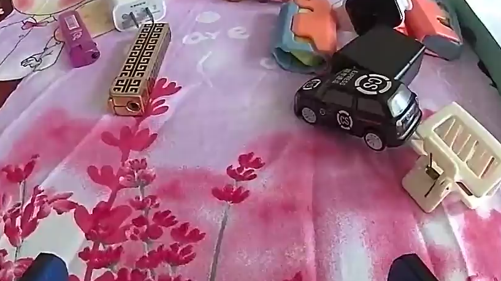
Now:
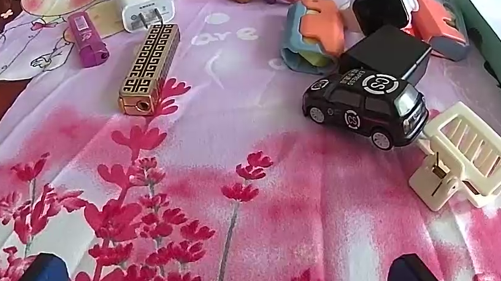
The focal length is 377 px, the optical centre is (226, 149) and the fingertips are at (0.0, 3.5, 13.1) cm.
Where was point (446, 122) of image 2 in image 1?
[440, 123]
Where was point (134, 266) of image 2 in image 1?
[124, 269]
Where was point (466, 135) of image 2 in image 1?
[460, 136]
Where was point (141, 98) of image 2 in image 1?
[131, 98]
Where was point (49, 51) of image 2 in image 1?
[39, 51]
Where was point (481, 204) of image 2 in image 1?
[474, 205]
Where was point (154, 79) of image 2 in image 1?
[144, 79]
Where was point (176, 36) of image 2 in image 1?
[167, 35]
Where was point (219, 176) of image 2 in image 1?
[209, 177]
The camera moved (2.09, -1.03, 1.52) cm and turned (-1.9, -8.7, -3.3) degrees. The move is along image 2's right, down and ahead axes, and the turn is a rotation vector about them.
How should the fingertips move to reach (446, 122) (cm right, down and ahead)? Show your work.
Same point in image 1: (440, 123)
Lens distortion: too large to triangulate
Estimated depth ≈ 17.0 cm
Right of the camera ≈ 11.3 cm
Down from the camera ≈ -1.4 cm
From the fingertips = (right, down, depth) − fingertips = (11.3, -1.4, 17.0) − (0.0, 3.5, 13.1) = (11.3, -4.9, 3.9) cm
Between the fingers? no
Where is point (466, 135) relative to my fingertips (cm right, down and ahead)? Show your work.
Same point in image 1: (460, 136)
Lens distortion: too large to triangulate
Estimated depth ≈ 16.4 cm
Right of the camera ≈ 12.3 cm
Down from the camera ≈ -0.7 cm
From the fingertips = (right, down, depth) − fingertips = (12.3, -0.7, 16.4) − (0.0, 3.5, 13.1) = (12.3, -4.2, 3.3) cm
Between the fingers? no
